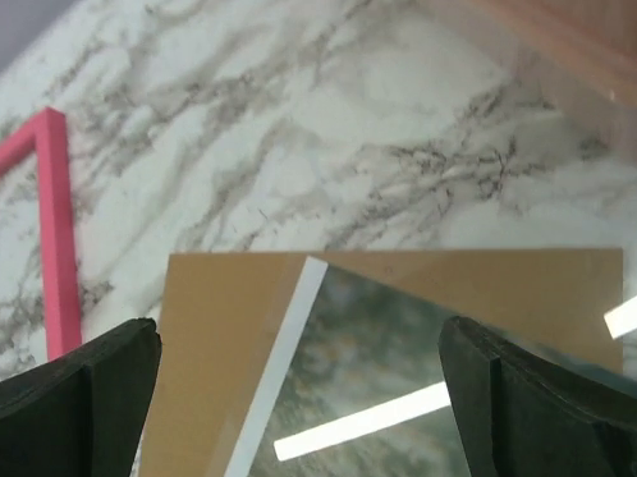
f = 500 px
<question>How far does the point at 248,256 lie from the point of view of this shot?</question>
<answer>34.9 cm.</answer>
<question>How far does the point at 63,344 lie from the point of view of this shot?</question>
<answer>41.2 cm.</answer>
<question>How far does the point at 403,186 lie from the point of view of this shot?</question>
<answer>30.3 cm.</answer>
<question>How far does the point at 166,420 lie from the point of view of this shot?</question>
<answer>35.3 cm.</answer>
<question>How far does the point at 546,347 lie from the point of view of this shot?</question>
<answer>23.8 cm.</answer>
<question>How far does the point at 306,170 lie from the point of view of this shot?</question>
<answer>34.3 cm.</answer>
